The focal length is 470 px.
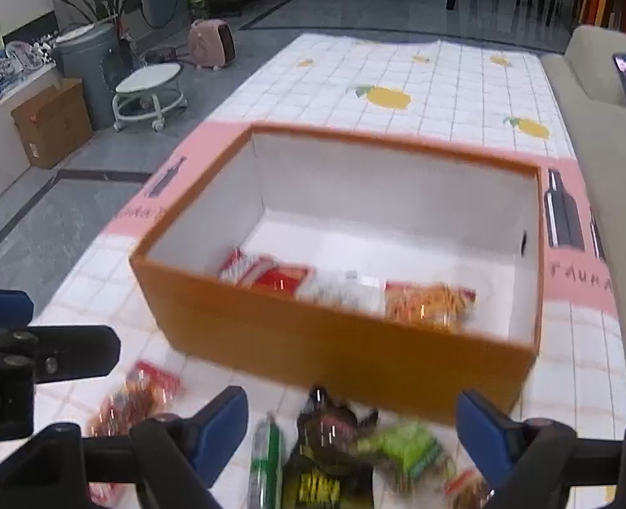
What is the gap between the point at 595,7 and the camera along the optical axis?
2040mm

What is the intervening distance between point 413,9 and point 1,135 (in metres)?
2.58

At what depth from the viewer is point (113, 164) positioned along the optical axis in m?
1.50

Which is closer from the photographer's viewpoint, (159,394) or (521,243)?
(159,394)

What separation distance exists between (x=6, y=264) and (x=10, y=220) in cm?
24.5

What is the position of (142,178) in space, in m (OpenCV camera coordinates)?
(-0.535, -0.241, 1.408)

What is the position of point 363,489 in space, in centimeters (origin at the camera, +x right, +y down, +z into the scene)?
(3.2, 15.9, 29.3)

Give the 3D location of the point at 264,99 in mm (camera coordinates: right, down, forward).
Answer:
(-86, -269, 796)

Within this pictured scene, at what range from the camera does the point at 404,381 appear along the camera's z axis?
1.019 feet

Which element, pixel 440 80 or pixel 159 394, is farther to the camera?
pixel 440 80

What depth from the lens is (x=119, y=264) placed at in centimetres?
50.8

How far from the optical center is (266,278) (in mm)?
439

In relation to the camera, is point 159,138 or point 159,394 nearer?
point 159,394

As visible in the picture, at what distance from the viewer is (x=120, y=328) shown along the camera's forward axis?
0.44m

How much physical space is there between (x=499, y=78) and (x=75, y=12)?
6.564 feet

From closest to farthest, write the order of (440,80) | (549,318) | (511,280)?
(549,318) < (511,280) < (440,80)

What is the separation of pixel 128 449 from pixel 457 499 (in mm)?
258

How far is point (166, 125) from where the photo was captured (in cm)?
167.9

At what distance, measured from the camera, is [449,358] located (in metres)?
0.28

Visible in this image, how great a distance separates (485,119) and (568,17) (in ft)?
9.97

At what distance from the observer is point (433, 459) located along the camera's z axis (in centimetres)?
28.5

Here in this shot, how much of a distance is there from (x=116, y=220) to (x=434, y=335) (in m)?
0.46

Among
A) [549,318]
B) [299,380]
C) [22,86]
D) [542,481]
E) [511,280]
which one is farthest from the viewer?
[22,86]
